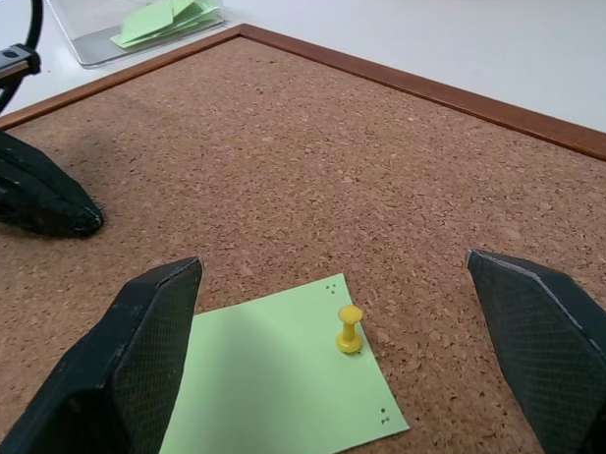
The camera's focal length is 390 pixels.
Q: From the camera, how far is pixel <119, 210>, in cm? Digits only.
A: 16.8
Q: Depth of the yellow pushpin near <351, 328> from the viewer, in cm? Digits only.
A: 10.7
Q: Give me the depth of pixel <203, 190>. I need it in cm. Digits only.
A: 17.1
Q: What distance is pixel <123, 114> from the camera at, in cm? Digits only.
A: 23.3
